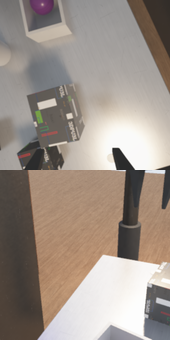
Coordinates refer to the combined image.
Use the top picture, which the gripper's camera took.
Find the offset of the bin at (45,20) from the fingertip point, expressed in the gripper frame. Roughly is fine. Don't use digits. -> left eight centimetres, up eleven centimetres, forward thirty-one centimetres
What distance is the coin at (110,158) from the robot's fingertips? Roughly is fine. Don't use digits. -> twenty-seven centimetres
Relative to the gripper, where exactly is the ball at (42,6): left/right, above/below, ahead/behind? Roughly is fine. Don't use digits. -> left eight centimetres, up fourteen centimetres, forward twenty-seven centimetres
